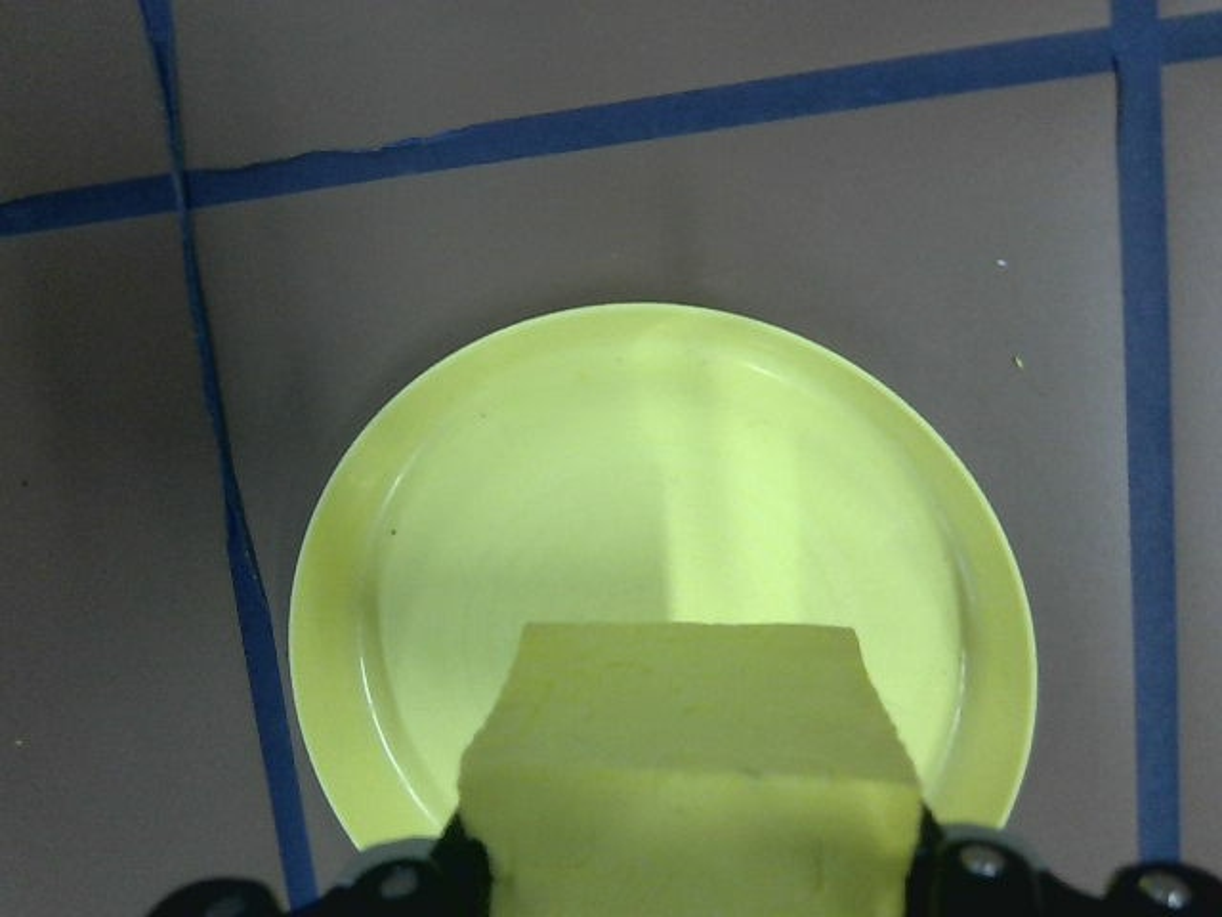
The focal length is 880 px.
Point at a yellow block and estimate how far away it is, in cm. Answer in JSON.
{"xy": [688, 755], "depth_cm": 12.6}
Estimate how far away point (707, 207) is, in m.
0.23
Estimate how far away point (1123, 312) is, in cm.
22.1
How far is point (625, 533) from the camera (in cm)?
24.4
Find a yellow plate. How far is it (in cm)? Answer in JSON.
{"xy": [669, 480], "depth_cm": 24.0}
